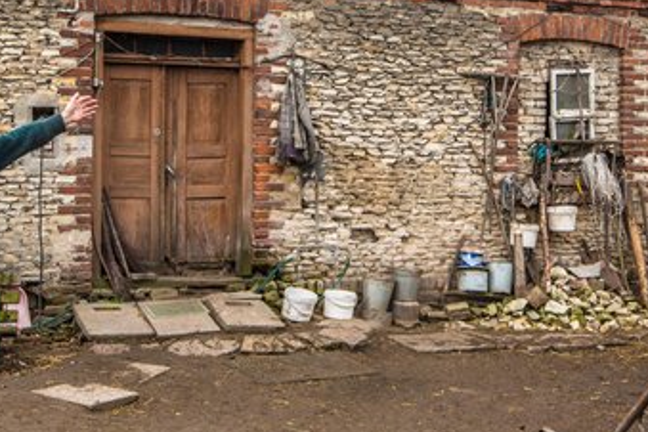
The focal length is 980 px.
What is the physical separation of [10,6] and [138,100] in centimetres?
144

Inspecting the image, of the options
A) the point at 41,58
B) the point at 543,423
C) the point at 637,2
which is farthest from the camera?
the point at 637,2

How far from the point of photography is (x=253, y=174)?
31.7ft

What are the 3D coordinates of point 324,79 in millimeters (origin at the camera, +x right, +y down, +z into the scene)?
(9, -1357, 9703)

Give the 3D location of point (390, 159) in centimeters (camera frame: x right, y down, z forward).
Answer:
(69, -58, 997)

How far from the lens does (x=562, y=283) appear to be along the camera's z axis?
1023cm

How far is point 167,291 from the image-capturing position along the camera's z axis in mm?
9504

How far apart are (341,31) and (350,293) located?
2588 millimetres

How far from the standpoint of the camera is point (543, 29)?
10.4 meters

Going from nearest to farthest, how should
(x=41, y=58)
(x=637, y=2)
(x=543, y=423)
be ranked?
1. (x=543, y=423)
2. (x=41, y=58)
3. (x=637, y=2)

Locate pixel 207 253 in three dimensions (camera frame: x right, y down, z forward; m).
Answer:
(-1.14, 0.36, 9.99)

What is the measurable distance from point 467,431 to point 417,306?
11.1 feet

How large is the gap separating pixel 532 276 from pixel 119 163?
14.4 ft

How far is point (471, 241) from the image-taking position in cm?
1034

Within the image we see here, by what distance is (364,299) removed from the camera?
9799 mm

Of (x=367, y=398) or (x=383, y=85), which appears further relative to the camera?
(x=383, y=85)

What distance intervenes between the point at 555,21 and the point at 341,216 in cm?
319

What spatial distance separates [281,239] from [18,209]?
2409 millimetres

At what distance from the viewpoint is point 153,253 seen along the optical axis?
9848 mm

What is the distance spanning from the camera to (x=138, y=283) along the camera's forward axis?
9.58 metres

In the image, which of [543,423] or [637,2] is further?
[637,2]

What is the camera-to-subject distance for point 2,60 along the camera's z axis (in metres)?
8.87

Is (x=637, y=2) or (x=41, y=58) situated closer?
(x=41, y=58)
